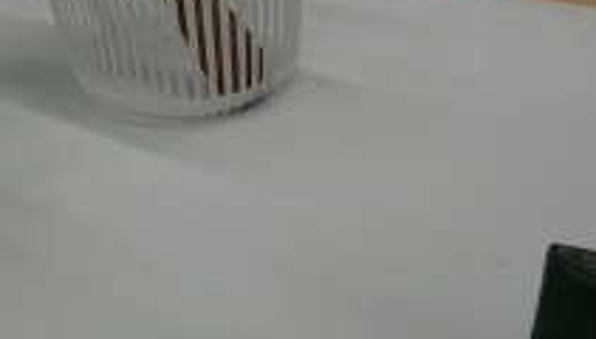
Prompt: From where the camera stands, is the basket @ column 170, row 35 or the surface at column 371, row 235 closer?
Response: the surface at column 371, row 235

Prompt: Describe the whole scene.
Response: A white slatted basket stands on a pale surface, with something reddish-brown visible through its slats. Soft shadows spread across the surface around it. A dark object, possibly part of the gripper, pokes in at the lower right corner.

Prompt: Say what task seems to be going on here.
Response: The task isn't clear, but it may involve putting something into a container or taking something out of it.

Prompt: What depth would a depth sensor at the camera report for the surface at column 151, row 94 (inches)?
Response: 11.5 inches

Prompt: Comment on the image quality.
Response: Soft, slightly blurry and low-resolution.

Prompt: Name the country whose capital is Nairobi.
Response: Nairobi is the capital of Kenya.

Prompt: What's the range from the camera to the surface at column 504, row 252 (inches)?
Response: 8.9 inches

